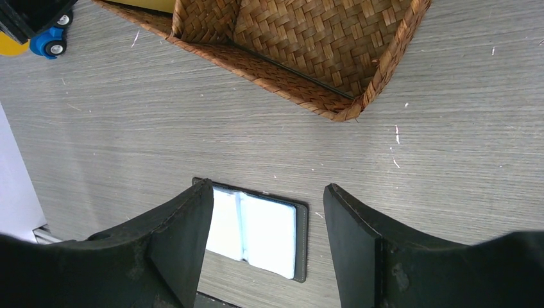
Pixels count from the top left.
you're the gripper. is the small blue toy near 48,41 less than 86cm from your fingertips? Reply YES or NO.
YES

